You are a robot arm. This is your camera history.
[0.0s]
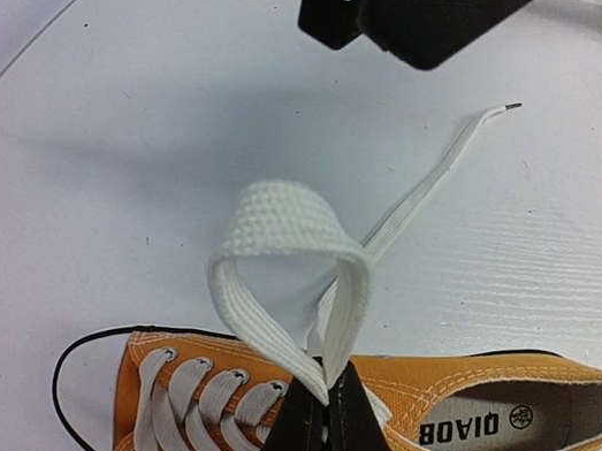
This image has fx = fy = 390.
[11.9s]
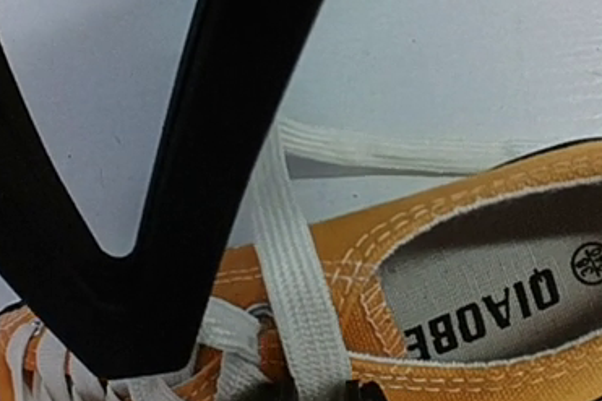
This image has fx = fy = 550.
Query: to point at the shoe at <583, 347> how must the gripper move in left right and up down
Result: I'd say 48 millimeters to the right and 10 millimeters up.
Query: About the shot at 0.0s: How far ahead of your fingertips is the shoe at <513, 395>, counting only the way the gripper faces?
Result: Roughly 24 millimeters ahead of the tips.
